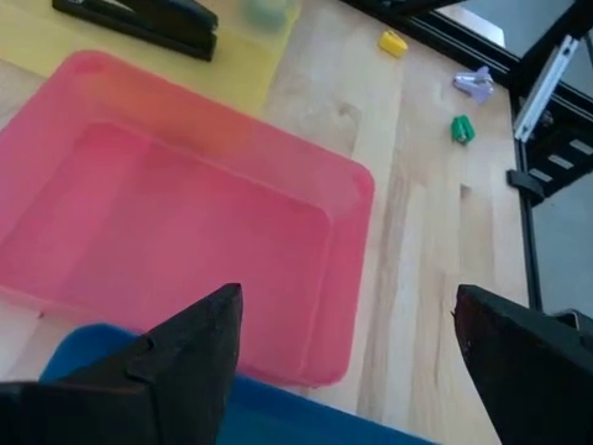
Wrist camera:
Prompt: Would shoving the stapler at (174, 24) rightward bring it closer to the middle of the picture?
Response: yes

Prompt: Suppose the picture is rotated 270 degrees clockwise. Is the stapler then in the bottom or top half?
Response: bottom

